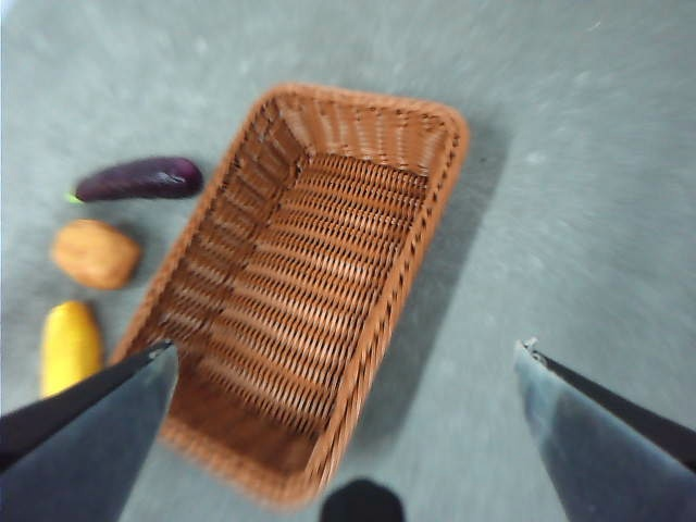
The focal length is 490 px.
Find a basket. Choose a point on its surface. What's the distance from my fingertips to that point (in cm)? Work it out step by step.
Where the fingertips would meet: at (356, 353), depth ~ 13.4 cm
Basket: at (303, 283), depth ~ 39.8 cm
Forward = object depth - fingertip depth = 39.8 - 13.4 = 26.4 cm
Right of the fingertips ~ -4.3 cm
Down from the fingertips ~ -0.6 cm
Distance = sqrt(forward**2 + right**2 + down**2) = sqrt(26.4**2 + (-4.3)**2 + (-0.6)**2) = 26.8 cm
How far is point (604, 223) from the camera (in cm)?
35.8
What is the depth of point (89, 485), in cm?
8.8
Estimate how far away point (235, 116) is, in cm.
50.7
